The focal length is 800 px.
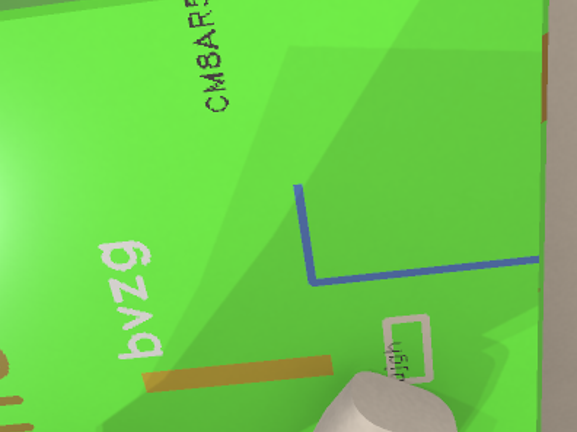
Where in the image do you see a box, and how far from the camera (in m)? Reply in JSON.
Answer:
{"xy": [238, 218], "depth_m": 0.089}

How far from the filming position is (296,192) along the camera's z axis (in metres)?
0.087

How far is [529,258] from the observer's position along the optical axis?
0.090 metres

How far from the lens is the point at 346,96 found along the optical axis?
8.2 cm

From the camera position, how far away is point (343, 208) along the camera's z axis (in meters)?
0.088

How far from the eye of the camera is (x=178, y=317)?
0.312 feet

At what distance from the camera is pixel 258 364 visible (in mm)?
98

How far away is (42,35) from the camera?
0.262 feet
